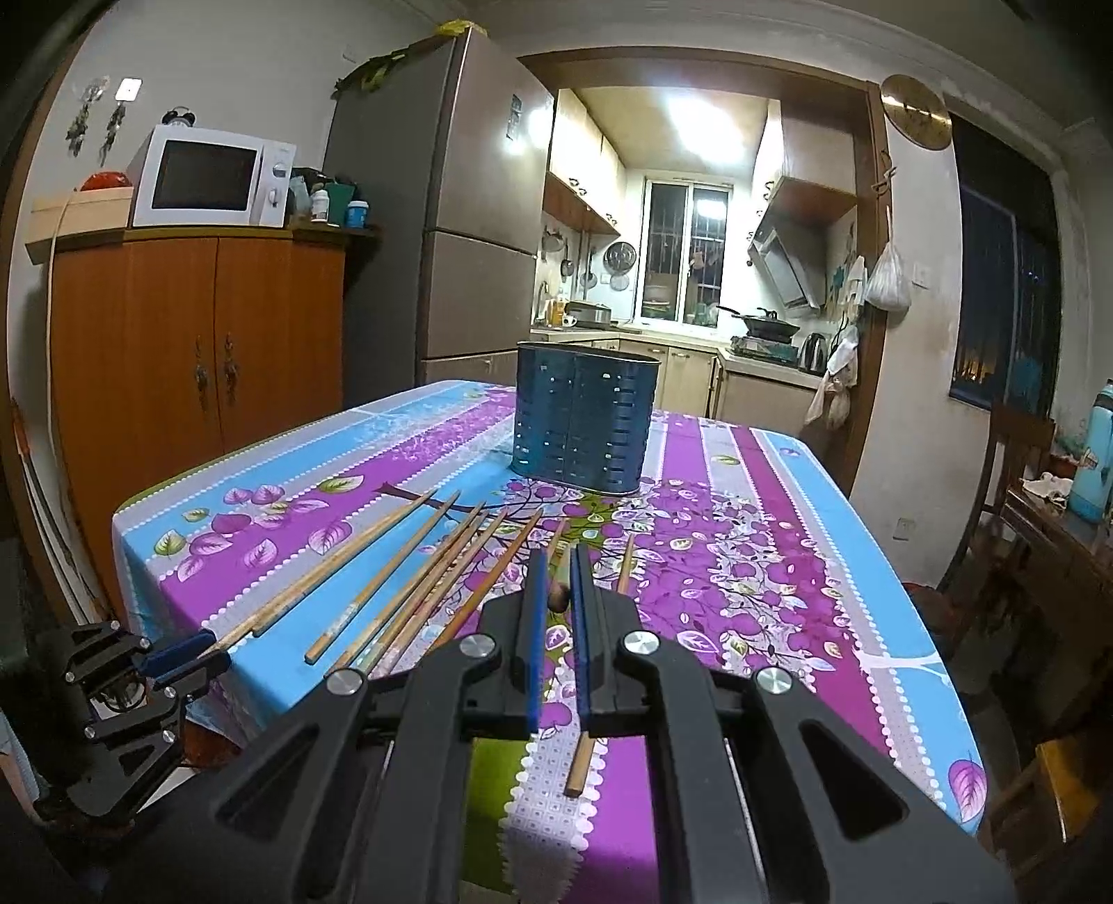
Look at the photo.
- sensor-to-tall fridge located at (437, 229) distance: 95.3 cm
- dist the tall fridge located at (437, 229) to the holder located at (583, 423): 83.5 cm
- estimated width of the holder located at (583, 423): 14.0 cm
